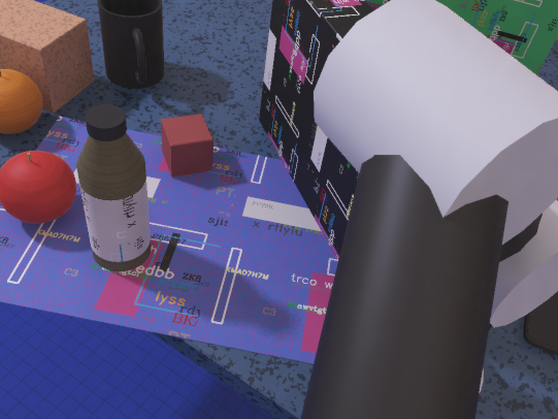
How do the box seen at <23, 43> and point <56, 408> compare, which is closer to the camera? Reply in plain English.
Of the two, the box seen at <23, 43> and point <56, 408>, the one nearest the camera is the box seen at <23, 43>.
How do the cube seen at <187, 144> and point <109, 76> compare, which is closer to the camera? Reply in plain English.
Of the two, the cube seen at <187, 144> and point <109, 76>, the one nearest the camera is the cube seen at <187, 144>.
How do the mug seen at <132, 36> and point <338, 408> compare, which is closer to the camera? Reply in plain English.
Of the two, the mug seen at <132, 36> and point <338, 408>, the one nearest the camera is point <338, 408>.
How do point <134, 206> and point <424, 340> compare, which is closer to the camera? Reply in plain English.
Of the two, point <134, 206> and point <424, 340>, the one nearest the camera is point <424, 340>.
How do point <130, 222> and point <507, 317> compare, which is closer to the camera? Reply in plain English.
Of the two, point <130, 222> and point <507, 317>, the one nearest the camera is point <507, 317>.
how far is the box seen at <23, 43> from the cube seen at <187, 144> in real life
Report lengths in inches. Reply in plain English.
As the crow flies, the cube seen at <187, 144> to the box seen at <23, 43> is 8.3 inches.
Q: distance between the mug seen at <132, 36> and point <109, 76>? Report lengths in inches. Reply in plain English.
The distance of the mug seen at <132, 36> from point <109, 76> is about 3.0 inches.
